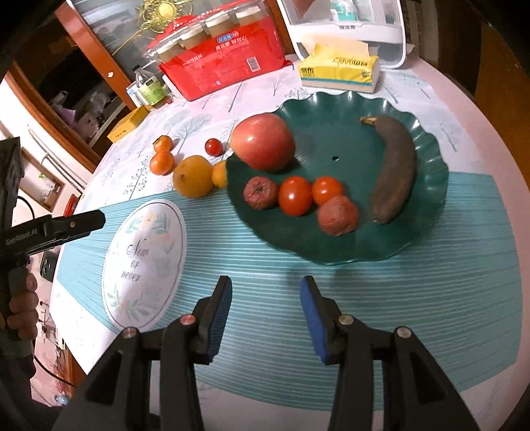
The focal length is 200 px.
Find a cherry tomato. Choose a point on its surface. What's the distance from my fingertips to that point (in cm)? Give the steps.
Where the fingertips would meet: at (267, 284), depth ≈ 12.9 cm
Cherry tomato: at (295, 198), depth ≈ 16.8 cm
Ahead = object depth − fingertip depth = 16.8 − 12.9 = 3.9 cm
Right of the fingertips ≈ 2.4 cm
Down from the fingertips ≈ -6.2 cm
Total distance = √(ahead² + right² + down²) = √(3.9² + 2.4² + (-6.2)²) = 7.7 cm
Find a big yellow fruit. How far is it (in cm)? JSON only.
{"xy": [192, 175], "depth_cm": 21.3}
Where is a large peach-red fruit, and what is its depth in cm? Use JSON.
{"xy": [262, 140], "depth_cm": 17.1}
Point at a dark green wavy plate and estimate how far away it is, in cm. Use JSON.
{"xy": [339, 147], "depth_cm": 20.8}
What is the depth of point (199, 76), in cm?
37.5
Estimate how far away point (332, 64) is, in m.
0.236
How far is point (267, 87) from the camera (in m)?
0.346
